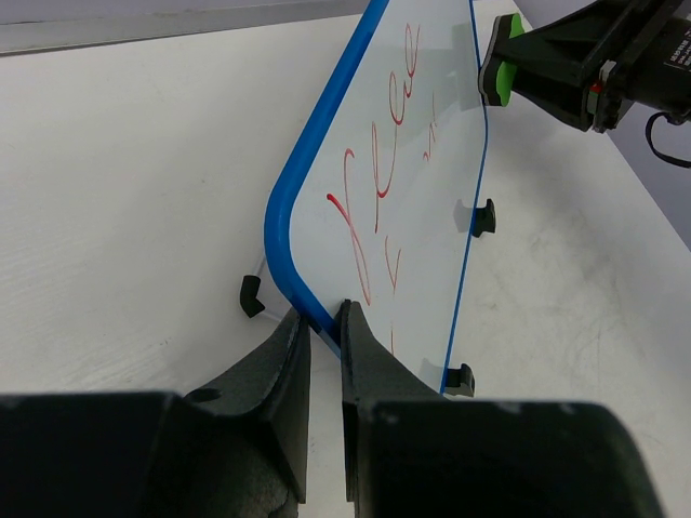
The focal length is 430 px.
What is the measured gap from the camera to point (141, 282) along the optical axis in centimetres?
23.2

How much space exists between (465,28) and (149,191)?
9.82 inches

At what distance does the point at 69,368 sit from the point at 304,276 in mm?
151

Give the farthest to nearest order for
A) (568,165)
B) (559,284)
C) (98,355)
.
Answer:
(568,165) > (559,284) > (98,355)

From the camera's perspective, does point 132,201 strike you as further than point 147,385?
Yes

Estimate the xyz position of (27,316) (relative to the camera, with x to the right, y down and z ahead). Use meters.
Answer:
(-0.154, 0.028, 0.202)

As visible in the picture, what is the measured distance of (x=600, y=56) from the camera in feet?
0.990

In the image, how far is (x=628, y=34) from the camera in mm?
302

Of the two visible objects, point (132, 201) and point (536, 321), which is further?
point (536, 321)

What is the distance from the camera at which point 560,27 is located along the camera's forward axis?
0.332 m

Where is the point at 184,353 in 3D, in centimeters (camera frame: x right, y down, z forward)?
(-8.8, 5.1, 22.9)

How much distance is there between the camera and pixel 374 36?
163mm

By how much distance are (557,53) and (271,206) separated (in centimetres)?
30.9

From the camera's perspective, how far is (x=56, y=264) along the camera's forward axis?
0.216m

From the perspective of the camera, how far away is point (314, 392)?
255 mm

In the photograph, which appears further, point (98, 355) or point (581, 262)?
point (581, 262)

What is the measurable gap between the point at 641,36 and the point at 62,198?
383 mm

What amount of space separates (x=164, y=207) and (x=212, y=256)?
0.133 feet

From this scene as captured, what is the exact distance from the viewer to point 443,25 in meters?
0.257

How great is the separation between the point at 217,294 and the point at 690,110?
0.342m

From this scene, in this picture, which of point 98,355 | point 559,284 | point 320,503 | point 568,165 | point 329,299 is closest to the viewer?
point 329,299

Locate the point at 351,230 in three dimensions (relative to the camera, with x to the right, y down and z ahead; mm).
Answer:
(2, -10, 154)

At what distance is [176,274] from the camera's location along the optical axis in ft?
0.795
